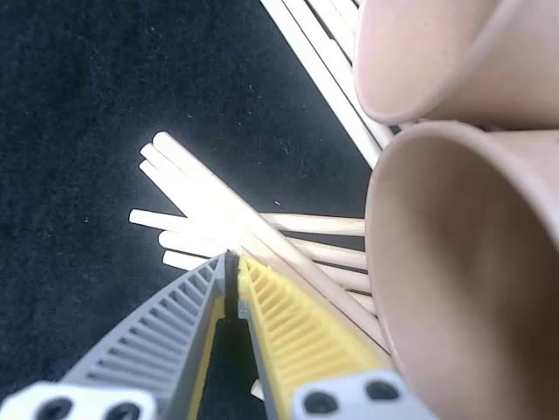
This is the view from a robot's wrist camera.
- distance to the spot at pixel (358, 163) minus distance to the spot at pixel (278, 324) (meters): 0.055
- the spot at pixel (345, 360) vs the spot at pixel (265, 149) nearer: spot at pixel (345, 360)
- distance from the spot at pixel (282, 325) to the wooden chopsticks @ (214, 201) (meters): 0.067
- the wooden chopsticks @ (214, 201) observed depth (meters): 0.152
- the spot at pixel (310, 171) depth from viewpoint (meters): 0.155
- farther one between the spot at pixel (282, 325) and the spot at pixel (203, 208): spot at pixel (203, 208)
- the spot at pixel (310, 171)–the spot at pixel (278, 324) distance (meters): 0.072
